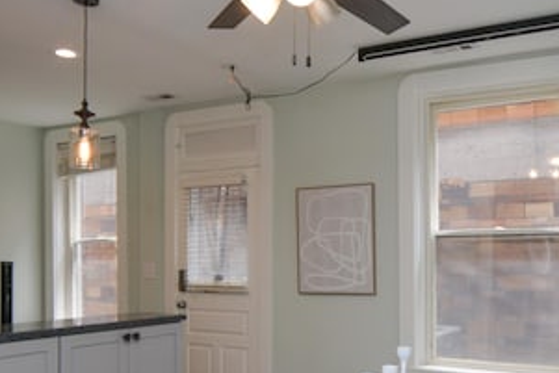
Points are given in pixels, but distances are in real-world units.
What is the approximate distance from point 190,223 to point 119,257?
816 mm

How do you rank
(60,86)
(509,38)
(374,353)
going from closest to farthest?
(509,38) < (374,353) < (60,86)

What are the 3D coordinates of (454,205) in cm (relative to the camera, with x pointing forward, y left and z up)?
(391, -116, -12)

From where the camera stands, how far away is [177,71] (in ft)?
14.2

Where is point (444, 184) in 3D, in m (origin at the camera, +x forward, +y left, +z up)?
(3.97, -1.11, 0.01)

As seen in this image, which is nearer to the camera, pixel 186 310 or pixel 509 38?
pixel 509 38

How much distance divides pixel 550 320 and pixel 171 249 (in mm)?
3076

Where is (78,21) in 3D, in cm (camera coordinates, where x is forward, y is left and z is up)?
(347, 104, 86)

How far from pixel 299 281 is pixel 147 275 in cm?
156

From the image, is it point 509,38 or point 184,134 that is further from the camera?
point 184,134

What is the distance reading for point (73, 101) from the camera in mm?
5184

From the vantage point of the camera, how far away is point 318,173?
4.46 m

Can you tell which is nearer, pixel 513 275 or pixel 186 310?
pixel 513 275

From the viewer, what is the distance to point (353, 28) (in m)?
3.37

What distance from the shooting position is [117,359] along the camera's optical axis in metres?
3.05

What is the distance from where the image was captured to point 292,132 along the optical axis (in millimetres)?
4628

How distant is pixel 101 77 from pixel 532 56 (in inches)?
114

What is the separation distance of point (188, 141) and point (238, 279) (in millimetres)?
1229

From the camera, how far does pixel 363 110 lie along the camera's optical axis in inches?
168

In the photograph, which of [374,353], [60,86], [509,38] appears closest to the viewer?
[509,38]

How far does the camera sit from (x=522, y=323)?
3.56 meters

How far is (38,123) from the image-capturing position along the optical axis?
6.07 meters

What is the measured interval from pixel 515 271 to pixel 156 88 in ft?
9.57
